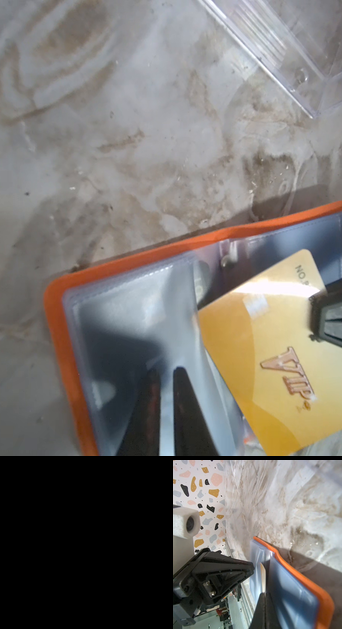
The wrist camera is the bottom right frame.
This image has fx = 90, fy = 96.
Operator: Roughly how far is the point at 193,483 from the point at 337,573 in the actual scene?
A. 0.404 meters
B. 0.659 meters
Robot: B
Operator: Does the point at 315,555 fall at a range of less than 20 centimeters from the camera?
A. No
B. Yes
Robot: B
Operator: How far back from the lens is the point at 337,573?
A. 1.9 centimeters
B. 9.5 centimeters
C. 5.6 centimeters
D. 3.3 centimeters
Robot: C
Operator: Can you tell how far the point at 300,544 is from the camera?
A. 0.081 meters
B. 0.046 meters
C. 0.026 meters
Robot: A
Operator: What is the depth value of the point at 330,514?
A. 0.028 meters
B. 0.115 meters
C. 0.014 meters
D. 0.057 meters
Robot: D
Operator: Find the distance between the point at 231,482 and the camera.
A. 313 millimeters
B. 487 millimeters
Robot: A
